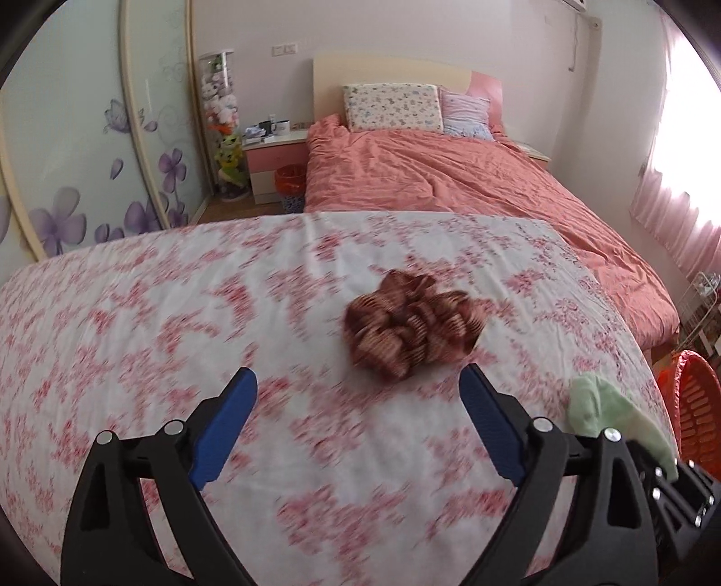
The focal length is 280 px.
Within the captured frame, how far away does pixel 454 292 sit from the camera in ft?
0.601

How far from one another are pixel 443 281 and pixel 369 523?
0.193 m

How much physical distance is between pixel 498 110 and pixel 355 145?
140.7cm

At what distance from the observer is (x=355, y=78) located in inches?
58.29

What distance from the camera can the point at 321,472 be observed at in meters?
0.127

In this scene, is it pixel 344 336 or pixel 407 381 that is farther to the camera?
pixel 344 336

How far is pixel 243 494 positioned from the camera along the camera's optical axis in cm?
11.3

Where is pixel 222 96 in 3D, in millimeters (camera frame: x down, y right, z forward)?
(-1319, -906, 1333)

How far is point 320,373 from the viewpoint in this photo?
0.561 feet

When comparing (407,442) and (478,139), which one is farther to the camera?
(478,139)

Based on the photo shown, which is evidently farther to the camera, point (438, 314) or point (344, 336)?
point (344, 336)

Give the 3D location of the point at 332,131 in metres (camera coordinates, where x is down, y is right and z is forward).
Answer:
(-0.952, -0.151, 1.421)

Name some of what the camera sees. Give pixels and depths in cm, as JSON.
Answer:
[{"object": "crumpled brown striped cloth", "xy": [412, 322], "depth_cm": 16.4}, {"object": "nightstand", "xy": [275, 162], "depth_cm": 158.7}, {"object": "salmon duvet", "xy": [451, 180], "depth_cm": 107.4}, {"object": "red-flowered white cloth", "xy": [180, 315], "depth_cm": 19.9}]

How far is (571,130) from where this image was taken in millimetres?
1861

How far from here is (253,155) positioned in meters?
1.534

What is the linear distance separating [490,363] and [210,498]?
0.657ft

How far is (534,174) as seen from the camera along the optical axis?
1.269 meters

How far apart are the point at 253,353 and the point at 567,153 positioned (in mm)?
3328
